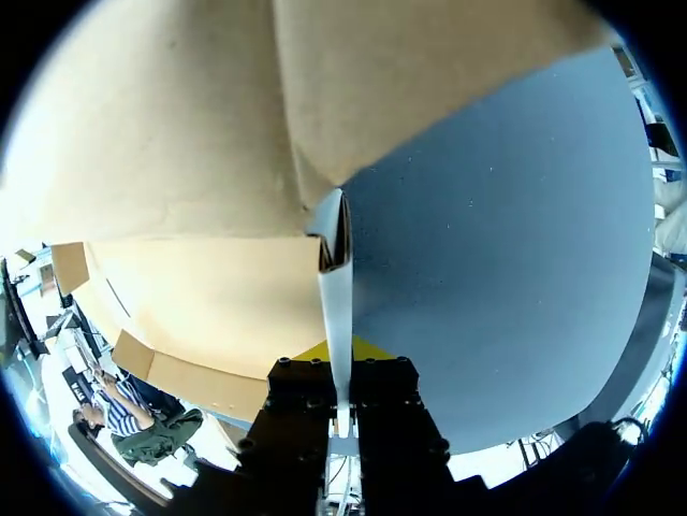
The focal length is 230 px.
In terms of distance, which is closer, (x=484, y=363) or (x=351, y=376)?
(x=351, y=376)

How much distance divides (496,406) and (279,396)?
8.87 inches

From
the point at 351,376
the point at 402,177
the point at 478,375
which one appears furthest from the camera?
the point at 478,375

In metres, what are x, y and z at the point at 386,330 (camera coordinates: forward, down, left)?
(0.154, 0.051, -0.029)

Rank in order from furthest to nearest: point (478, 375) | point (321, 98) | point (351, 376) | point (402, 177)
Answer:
1. point (478, 375)
2. point (402, 177)
3. point (321, 98)
4. point (351, 376)

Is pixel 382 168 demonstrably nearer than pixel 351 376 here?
No

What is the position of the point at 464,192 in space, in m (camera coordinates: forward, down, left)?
(0.124, -0.041, -0.074)

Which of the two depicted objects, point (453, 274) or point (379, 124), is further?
point (453, 274)

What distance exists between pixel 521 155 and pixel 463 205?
0.063m

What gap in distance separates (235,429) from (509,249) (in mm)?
1498

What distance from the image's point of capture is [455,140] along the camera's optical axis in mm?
117

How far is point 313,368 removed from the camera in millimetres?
74

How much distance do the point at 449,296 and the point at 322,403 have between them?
0.112m

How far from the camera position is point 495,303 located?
0.443 feet

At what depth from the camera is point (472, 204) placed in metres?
0.124

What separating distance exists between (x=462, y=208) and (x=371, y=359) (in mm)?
104

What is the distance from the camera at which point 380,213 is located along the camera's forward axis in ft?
0.448

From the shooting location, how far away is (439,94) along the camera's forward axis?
98 mm

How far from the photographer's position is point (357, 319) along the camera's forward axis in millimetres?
155

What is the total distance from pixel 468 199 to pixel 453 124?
50 millimetres

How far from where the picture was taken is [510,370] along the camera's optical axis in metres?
0.144

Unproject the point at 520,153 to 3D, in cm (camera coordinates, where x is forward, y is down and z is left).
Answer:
(10.8, -7.2, -12.0)

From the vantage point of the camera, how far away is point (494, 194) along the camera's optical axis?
0.393 feet
